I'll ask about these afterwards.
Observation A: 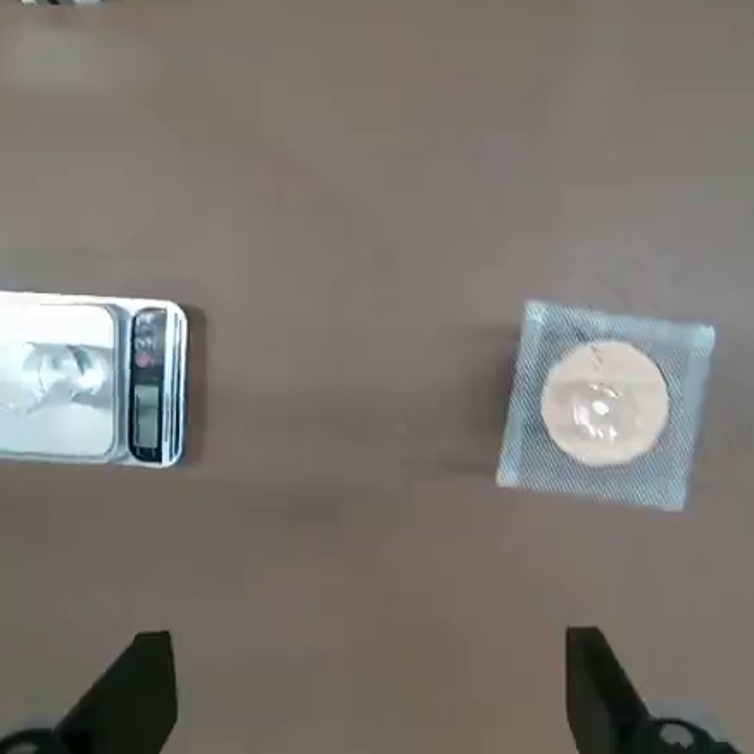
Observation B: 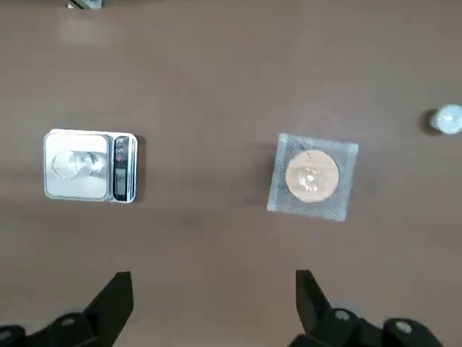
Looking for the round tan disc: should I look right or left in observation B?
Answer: right
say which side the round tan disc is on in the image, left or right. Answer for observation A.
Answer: right
